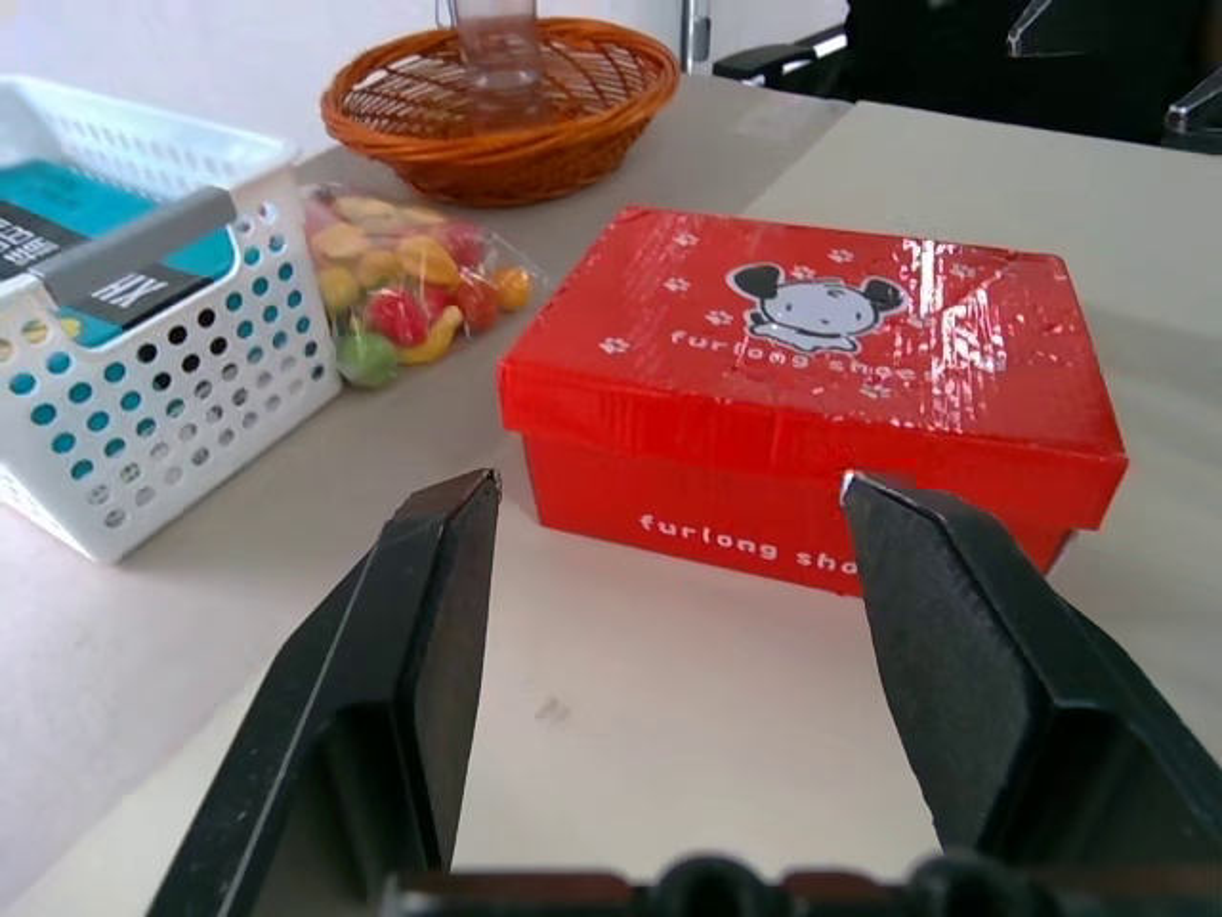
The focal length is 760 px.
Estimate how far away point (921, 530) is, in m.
0.081
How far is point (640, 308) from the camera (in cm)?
29.5
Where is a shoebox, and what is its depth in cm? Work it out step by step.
Pixel: (820, 383)
Edge pixels: (501, 373), (1121, 442)
Size in the image = sqrt((1121 - 501)**2 + (442 - 373)**2) = 624 px
True size ~ 20.0 cm
Distance from the camera = focal length * true size / size in the image = 760 * 20.0 / 624 = 24.4 cm
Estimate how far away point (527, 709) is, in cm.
27.3
